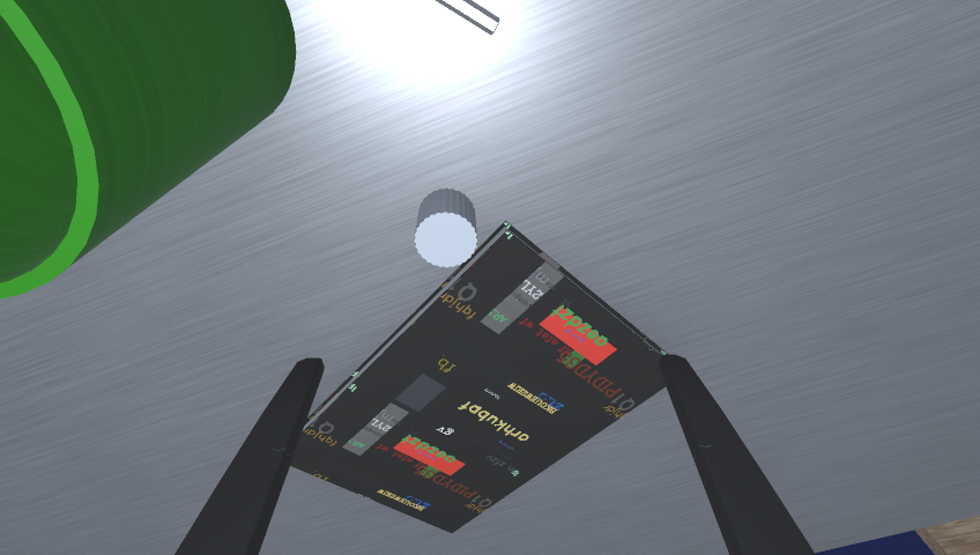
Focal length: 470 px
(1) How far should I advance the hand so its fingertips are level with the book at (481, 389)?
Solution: About 8.3 centimeters
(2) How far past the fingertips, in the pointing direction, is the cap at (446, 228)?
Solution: About 7.7 centimeters
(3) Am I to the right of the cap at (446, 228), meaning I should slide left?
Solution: Yep
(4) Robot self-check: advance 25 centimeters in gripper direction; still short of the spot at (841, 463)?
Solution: Nope
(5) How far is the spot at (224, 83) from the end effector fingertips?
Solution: About 9.3 centimeters
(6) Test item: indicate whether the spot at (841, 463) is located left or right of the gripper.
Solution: Right
